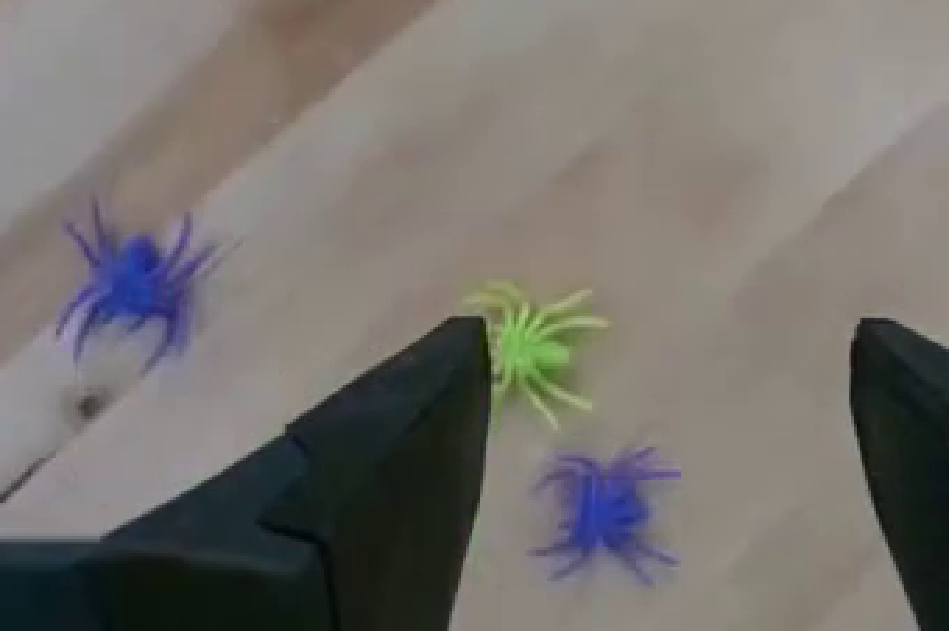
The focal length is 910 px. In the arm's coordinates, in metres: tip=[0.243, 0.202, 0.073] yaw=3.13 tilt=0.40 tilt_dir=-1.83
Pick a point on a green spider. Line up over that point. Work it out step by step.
Green spider: at (531, 330)
Where the gripper would land: (607, 314)
Offset right in the image ≈ -0.016 m
Offset up in the image ≈ -0.003 m
Image right, in the arm's axes = (cos(yaw), sin(yaw)) = (cos(3.13), sin(3.13)) = (-1.000, 0.012)
Image up, in the arm's axes = (-sin(yaw), cos(yaw)) = (-0.012, -1.000)
Move = offset right × image right + offset up × image up = -0.016 × (-1.000, 0.012) + (-0.003) × (-0.012, -1.000) = (0.016, 0.003) m
Target = tip + move = (0.243, 0.202) + (0.016, 0.003) = (0.259, 0.205) m
Length of the move = √(0.016² + 0.003²) = 0.016 m
Lined up to begin with (within 0.02 m)? 0.016 < 0.02, so yes
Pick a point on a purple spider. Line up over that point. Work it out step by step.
Purple spider: at (135, 288)
Where the gripper would land: (607, 314)
Offset right in the image ≈ -0.095 m
Offset up in the image ≈ 0.006 m
Image right, in the arm's axes = (cos(yaw), sin(yaw)) = (cos(3.13), sin(3.13)) = (-1.000, 0.012)
Image up, in the arm's axes = (-sin(yaw), cos(yaw)) = (-0.012, -1.000)
Move = offset right × image right + offset up × image up = -0.095 × (-1.000, 0.012) + 0.006 × (-0.012, -1.000) = (0.095, -0.007) m
Target = tip + move = (0.243, 0.202) + (0.095, -0.007) = (0.338, 0.195) m
Length of the move = √(0.095² + (-0.007)²) = 0.095 m
Lined up to begin with (within 0.02 m)? 0.095 ≥ 0.02, so no
